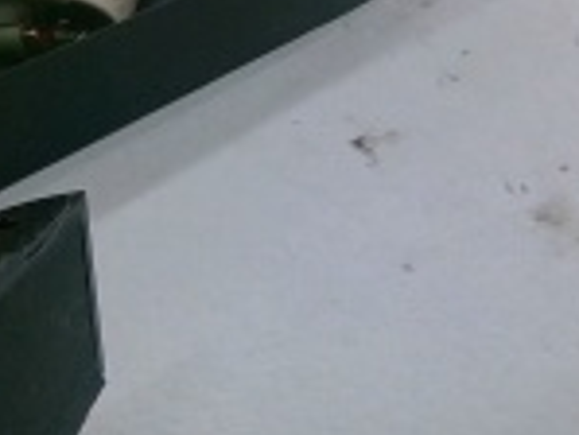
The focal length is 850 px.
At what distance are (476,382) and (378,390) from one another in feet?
0.064

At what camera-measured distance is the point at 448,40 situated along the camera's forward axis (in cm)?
25.7

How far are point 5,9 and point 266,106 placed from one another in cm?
7.2

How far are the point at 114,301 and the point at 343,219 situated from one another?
0.183 ft

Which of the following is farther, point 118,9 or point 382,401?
point 118,9

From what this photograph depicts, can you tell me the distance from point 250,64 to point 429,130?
57 millimetres

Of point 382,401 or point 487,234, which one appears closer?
point 382,401

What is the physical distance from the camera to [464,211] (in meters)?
0.202

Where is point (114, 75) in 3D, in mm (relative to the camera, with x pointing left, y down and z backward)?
(43, -35, -213)

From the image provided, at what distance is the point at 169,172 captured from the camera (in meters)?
0.212

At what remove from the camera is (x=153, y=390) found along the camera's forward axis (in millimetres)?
166

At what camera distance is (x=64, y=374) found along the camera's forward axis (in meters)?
0.095

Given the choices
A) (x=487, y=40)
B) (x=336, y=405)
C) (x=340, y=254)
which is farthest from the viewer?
(x=487, y=40)

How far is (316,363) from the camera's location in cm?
17.0

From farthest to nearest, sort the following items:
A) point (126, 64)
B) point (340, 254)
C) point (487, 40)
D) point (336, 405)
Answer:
point (487, 40) > point (126, 64) > point (340, 254) > point (336, 405)

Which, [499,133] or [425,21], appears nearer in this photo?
[499,133]

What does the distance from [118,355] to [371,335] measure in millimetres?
51

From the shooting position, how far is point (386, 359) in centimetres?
17.0

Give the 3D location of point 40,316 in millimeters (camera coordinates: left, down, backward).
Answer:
(26, 10, -90)

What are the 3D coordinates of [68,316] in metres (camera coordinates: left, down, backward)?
(0.025, 0.011, -0.097)

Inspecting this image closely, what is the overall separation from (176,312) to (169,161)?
0.163 ft

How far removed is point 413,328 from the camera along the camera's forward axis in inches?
6.95

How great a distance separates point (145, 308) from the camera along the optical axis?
0.181 meters
